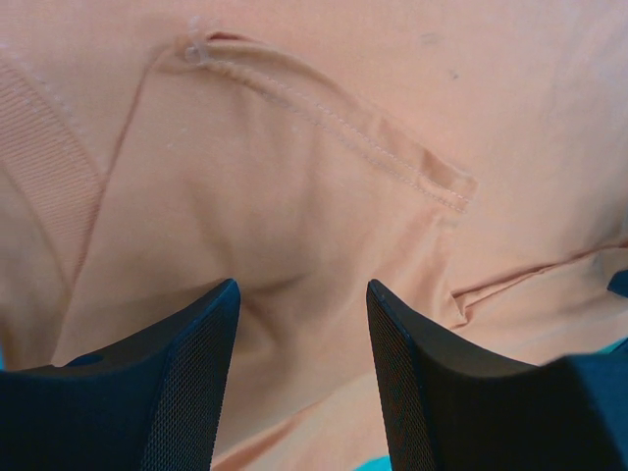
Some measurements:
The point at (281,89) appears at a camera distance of 0.14 m.
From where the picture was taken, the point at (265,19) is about 0.13 m away.
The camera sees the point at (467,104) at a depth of 0.19 m.
